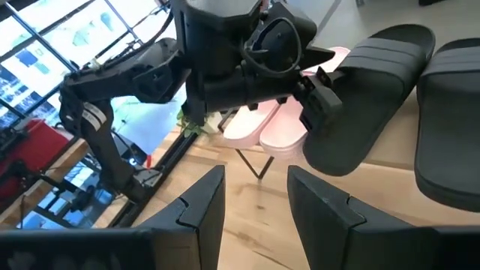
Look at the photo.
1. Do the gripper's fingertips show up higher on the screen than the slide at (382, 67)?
No.
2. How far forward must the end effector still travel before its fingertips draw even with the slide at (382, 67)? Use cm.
About 22.4 cm.
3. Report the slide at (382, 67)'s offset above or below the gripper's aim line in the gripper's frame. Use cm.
Up 2.6 cm.
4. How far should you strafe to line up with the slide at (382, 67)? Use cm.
Right 17.2 cm.
